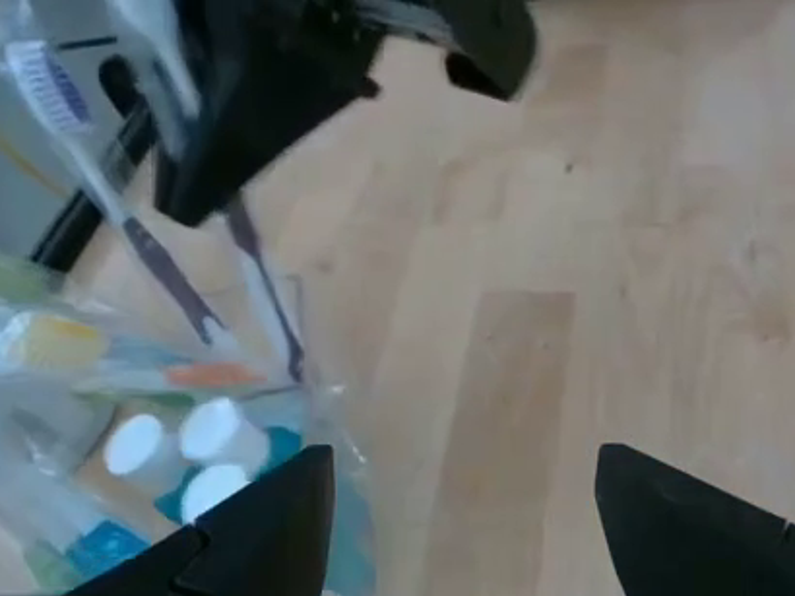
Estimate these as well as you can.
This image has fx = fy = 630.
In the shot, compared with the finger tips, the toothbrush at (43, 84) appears higher.
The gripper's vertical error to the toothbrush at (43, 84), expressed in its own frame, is 0.068 metres up.
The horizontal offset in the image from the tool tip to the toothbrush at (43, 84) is 0.116 metres to the left.
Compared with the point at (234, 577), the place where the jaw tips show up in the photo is higher.
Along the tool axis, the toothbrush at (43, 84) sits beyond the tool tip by 0.100 metres.
